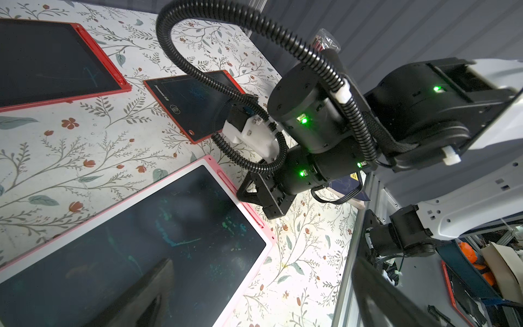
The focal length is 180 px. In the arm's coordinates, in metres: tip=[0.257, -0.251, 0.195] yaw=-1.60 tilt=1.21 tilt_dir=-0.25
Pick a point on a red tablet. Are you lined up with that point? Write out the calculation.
Red tablet: at (57, 67)
Spot straight below the gripper: (185, 297)
Error right in the image ~ -0.244 m
Error up in the image ~ 0.245 m
Image right, in the arm's axes = (cos(yaw), sin(yaw)) = (cos(-1.60), sin(-1.60)) = (-0.029, -1.000)
Image up, in the arm's axes = (-sin(yaw), cos(yaw)) = (1.000, -0.029)
Move = error right * image right + error up * image up = -0.244 * (-0.029, -1.000) + 0.245 * (1.000, -0.029) = (0.252, 0.237) m
New position = tip + move = (0.257, -0.251) + (0.252, 0.237) = (0.509, -0.014) m
Length of the move = sqrt(0.252**2 + 0.237**2) = 0.346 m
Lined up (within 0.02 m)? 0.346 >= 0.02, so no
